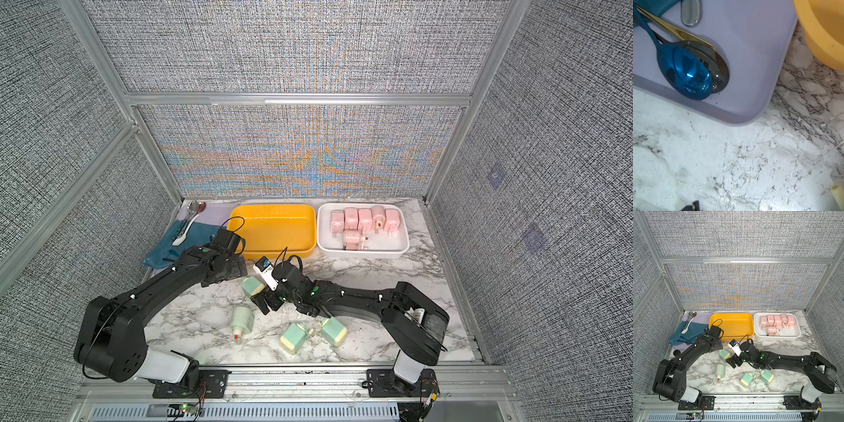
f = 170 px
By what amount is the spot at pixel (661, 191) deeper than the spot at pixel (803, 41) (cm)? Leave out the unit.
4.0
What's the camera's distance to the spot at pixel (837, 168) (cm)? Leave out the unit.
15.1
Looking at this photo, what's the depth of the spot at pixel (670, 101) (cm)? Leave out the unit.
18.3
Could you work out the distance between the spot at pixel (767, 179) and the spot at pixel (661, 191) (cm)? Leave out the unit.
11.3
